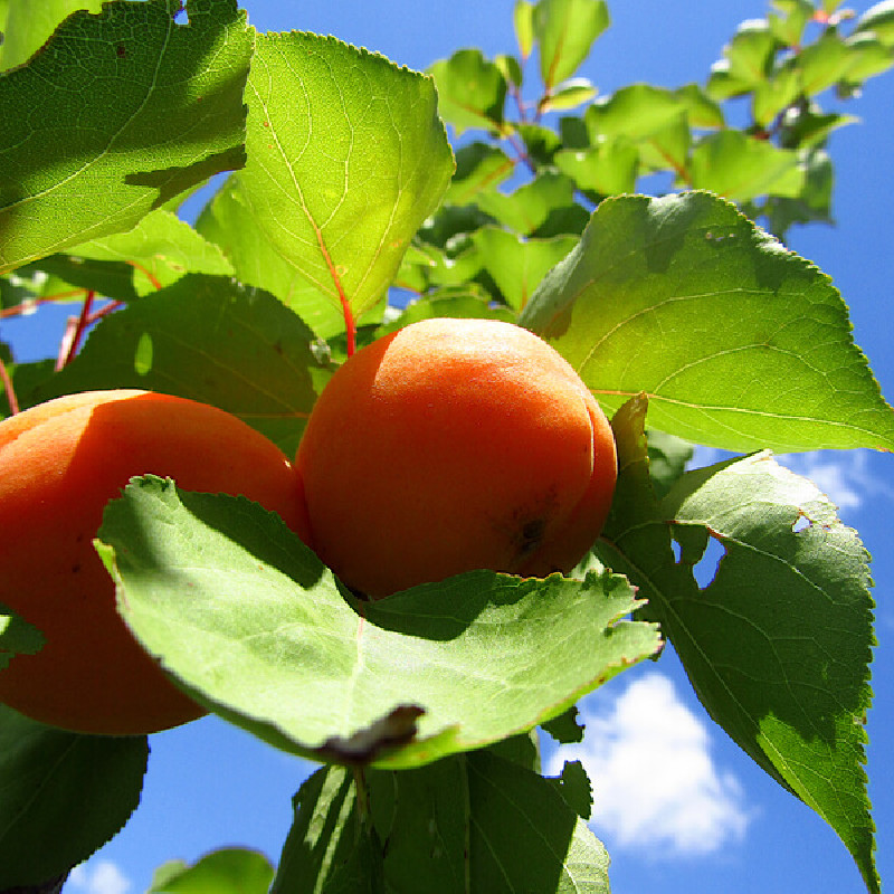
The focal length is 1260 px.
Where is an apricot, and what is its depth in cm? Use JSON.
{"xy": [454, 457], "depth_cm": 18.4}
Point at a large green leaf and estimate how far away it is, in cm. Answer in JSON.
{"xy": [345, 643], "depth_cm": 16.6}
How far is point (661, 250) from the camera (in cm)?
21.9
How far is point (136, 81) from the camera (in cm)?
17.8
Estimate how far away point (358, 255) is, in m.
0.228
